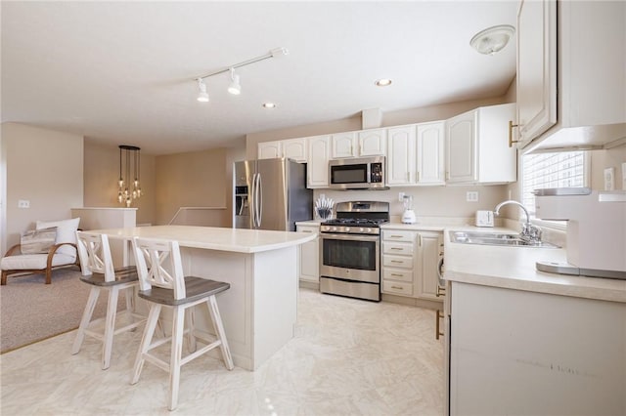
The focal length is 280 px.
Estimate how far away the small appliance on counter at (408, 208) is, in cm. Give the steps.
Endpoints: (409, 195), (409, 224)
Physical span ~ 36.8 cm
Span in the image = 224 - 195 = 29 px
Distance = focal length * physical span / span in the image = 280 * 36.8 / 29 = 355.3 cm
